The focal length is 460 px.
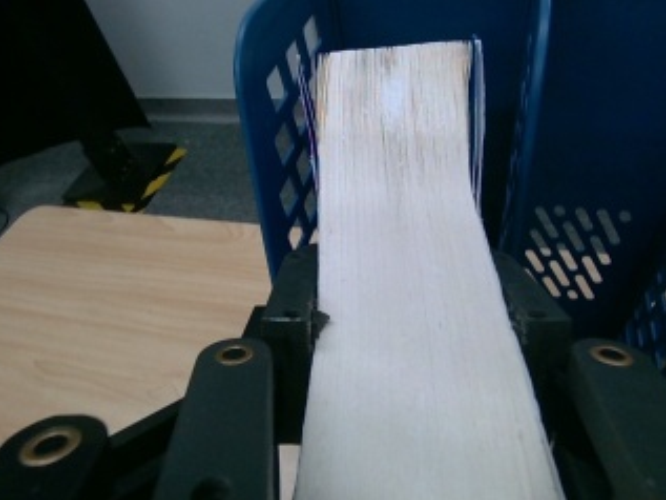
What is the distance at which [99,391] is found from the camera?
385 mm

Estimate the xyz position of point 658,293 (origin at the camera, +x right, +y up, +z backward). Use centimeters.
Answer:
(16.8, -2.2, -22.6)

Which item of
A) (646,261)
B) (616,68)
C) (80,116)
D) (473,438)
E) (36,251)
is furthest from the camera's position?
(80,116)

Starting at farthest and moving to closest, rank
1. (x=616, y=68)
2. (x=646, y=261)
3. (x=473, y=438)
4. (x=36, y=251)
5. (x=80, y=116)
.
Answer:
(x=80, y=116) → (x=36, y=251) → (x=646, y=261) → (x=616, y=68) → (x=473, y=438)

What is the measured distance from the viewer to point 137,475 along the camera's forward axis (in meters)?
0.062

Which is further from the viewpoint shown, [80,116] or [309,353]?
[80,116]

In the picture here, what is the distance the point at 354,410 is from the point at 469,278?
0.112 feet

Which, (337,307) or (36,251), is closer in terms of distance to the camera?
(337,307)

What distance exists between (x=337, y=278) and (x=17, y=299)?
1.635 feet

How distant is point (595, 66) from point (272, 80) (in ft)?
0.427

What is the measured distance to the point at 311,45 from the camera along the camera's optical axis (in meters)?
0.184

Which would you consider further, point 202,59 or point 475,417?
point 202,59

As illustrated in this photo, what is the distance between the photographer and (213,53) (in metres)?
1.503

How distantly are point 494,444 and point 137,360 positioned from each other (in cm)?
38.9

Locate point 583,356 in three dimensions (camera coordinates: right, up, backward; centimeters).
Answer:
(3.8, -1.6, -6.8)

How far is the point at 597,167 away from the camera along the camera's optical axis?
0.215 meters

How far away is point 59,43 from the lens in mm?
1275

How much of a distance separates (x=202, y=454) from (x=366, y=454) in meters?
0.025

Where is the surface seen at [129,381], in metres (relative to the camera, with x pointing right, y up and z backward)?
(-0.169, -0.109, -0.386)

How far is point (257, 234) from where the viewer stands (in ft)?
1.528

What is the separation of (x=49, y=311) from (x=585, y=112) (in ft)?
1.570

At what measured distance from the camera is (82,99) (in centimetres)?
136.9

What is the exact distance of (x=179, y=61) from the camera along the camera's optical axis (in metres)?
1.550
